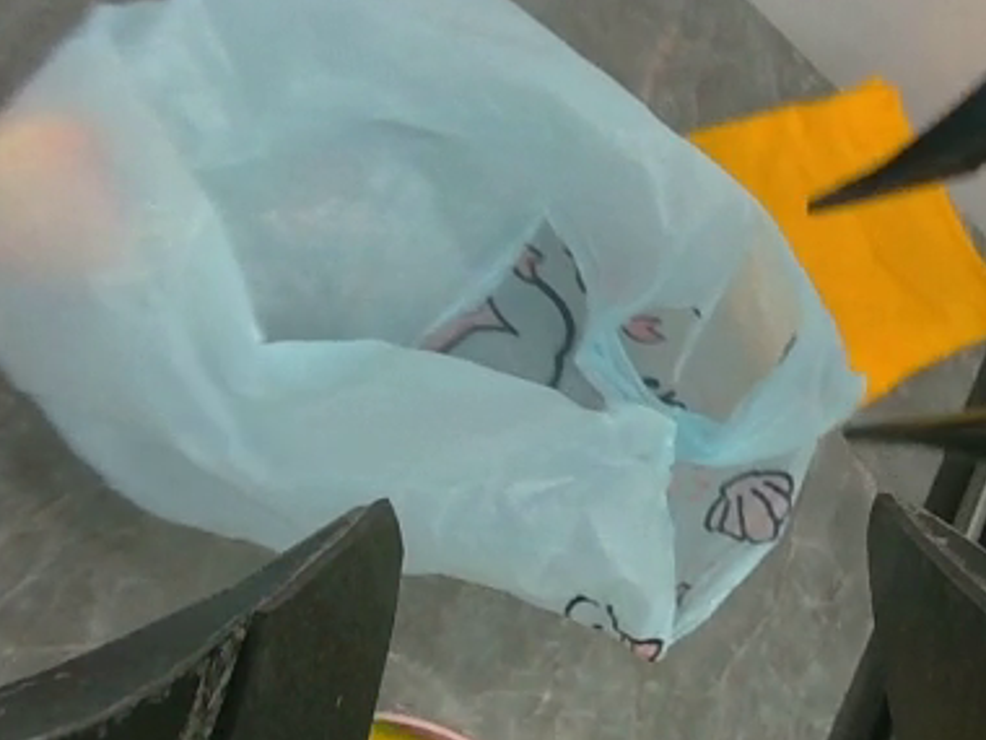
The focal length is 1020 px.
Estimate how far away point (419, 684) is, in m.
0.470
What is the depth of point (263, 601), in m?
0.104
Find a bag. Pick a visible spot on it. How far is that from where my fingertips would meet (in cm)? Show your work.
Where the fingertips would meet: at (631, 523), depth ≈ 14.9 cm
Bag: at (369, 263), depth ≈ 49.8 cm
Ahead = object depth - fingertip depth = 49.8 - 14.9 = 34.9 cm
Right of the fingertips ≈ -13.2 cm
Down from the fingertips ≈ -8.3 cm
Total distance = √(ahead² + right² + down²) = √(34.9² + (-13.2)² + (-8.3)²) = 38.2 cm
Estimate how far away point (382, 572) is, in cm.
14.0
